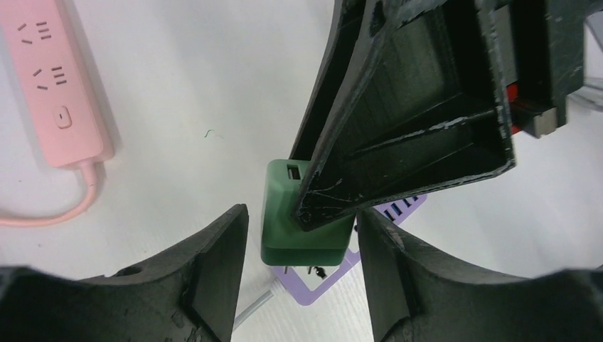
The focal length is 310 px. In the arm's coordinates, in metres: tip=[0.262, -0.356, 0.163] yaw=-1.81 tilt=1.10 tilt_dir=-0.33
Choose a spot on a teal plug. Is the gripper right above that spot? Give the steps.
Teal plug: at (294, 247)
Where the gripper would land: (302, 210)
Offset right in the picture ≈ -0.005 m
Offset up in the picture ≈ -0.018 m
Picture right, in the arm's axes = (cos(yaw), sin(yaw)) = (cos(-1.81), sin(-1.81)) = (-0.237, -0.972)
Picture up, in the arm's axes = (-sin(yaw), cos(yaw)) = (0.972, -0.237)
Move = offset right × picture right + offset up × picture up = -0.005 × (-0.237, -0.972) + (-0.018) × (0.972, -0.237) = (-0.016, 0.009) m
Target = tip + move = (0.262, -0.356) + (-0.016, 0.009) = (0.246, -0.347) m
Length of the move = √((-0.016)² + 0.009²) = 0.018 m
Lined up (within 0.02 m)? 0.018 < 0.02, so yes
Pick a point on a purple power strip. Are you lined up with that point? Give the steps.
Purple power strip: at (306, 281)
Where the gripper would land: (302, 210)
Offset right in the picture ≈ 0.023 m
Offset up in the picture ≈ -0.050 m
Picture right, in the arm's axes = (cos(yaw), sin(yaw)) = (cos(-1.81), sin(-1.81)) = (-0.237, -0.972)
Picture up, in the arm's axes = (-sin(yaw), cos(yaw)) = (0.972, -0.237)
Move = offset right × picture right + offset up × picture up = 0.023 × (-0.237, -0.972) + (-0.050) × (0.972, -0.237) = (-0.054, -0.011) m
Target = tip + move = (0.262, -0.356) + (-0.054, -0.011) = (0.208, -0.367) m
Length of the move = √((-0.054)² + (-0.011)²) = 0.055 m
Lined up (within 0.02 m)? 0.055 ≥ 0.02, so no
